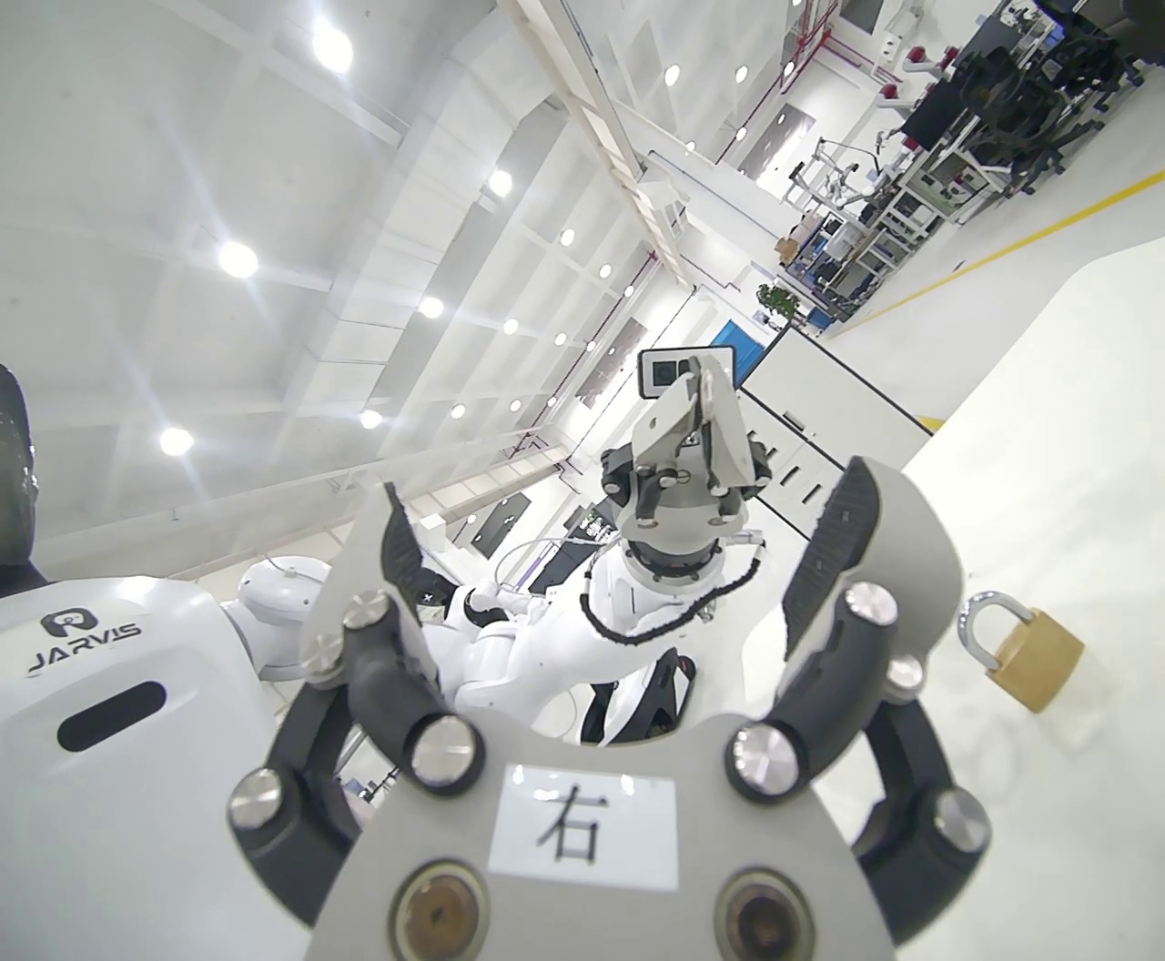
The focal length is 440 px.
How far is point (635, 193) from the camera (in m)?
5.63
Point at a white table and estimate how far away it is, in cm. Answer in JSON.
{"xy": [1073, 408], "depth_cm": 35.0}
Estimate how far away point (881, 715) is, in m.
0.08
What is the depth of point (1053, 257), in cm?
232.4
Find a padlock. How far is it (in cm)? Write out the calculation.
Position in the image: (1038, 668)
Endpoints: (988, 677), (1040, 610)
Size in pixels = sqrt((1040 - 988)^2 + (677 - 610)^2) = 85 px
Real size: about 4.6 cm
Distance = focal length * real size / size in pixels = 440 * 4.6 / 85 = 23.8 cm
